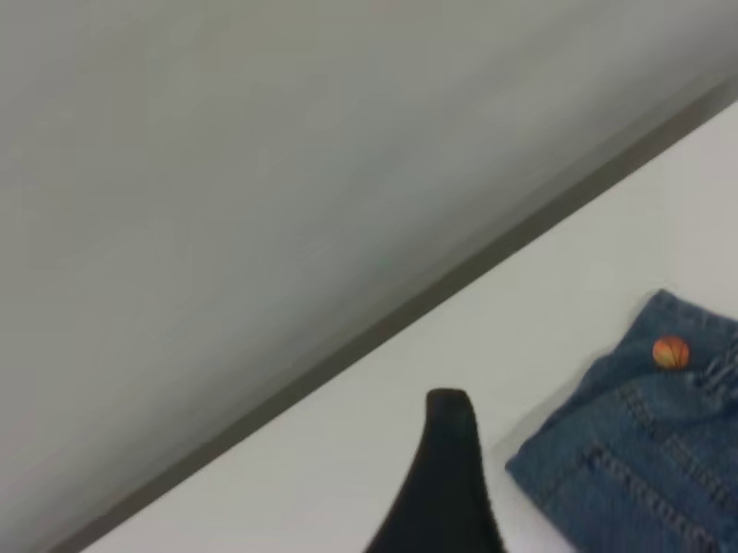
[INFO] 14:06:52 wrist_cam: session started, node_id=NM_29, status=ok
(1) How do the pants at [646, 461] and the spot at [381, 336] compare, which is closer to the camera?
Solution: The pants at [646, 461].
(2) Which one's nearer, the spot at [224, 65] or the spot at [292, 234]?
Solution: The spot at [224, 65].
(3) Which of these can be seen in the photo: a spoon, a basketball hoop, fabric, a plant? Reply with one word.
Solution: Fabric
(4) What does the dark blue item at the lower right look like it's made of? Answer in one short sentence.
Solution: It looks like it's made of denim.
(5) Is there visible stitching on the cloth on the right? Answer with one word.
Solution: Yes
(6) Determine whether the spot at [489, 250] or the small orange button at [670, 351] is closer to the camera.
Solution: The small orange button at [670, 351].
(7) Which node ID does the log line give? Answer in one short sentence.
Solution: The node ID is NM_29.
(8) Estimate how far from the lens the spot at [343, 274] is. Answer in mm.
Solution: Around 697 millimeters.
